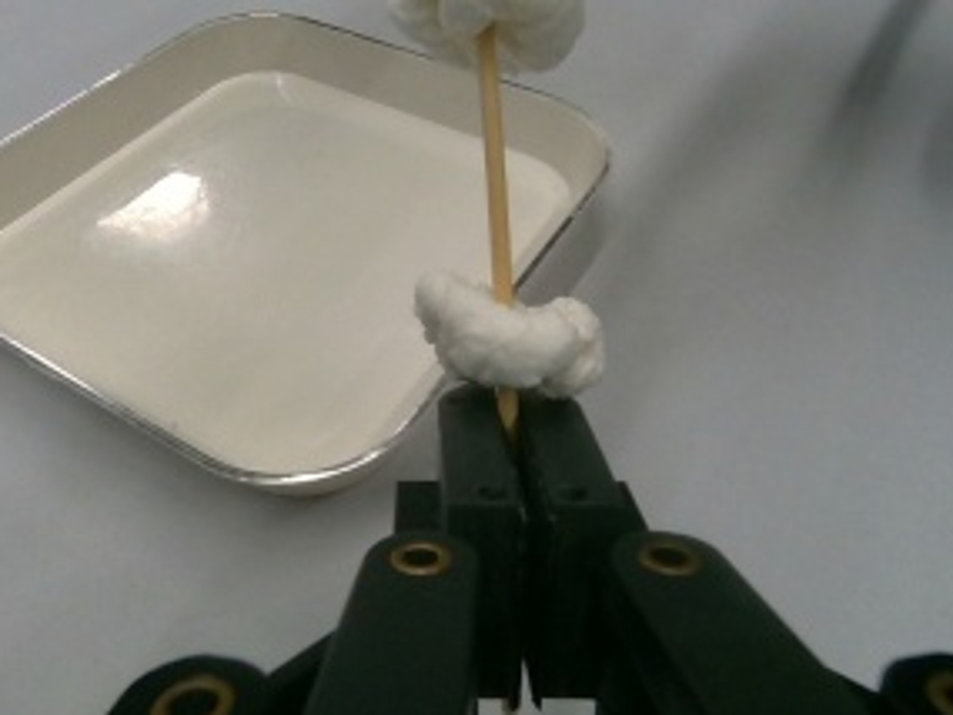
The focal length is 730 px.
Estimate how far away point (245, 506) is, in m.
0.156
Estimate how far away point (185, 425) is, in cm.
16.6
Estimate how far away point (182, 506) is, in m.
0.156
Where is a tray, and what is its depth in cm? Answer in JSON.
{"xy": [188, 238], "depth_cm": 20.4}
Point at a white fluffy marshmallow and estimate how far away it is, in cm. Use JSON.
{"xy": [519, 345], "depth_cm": 7.7}
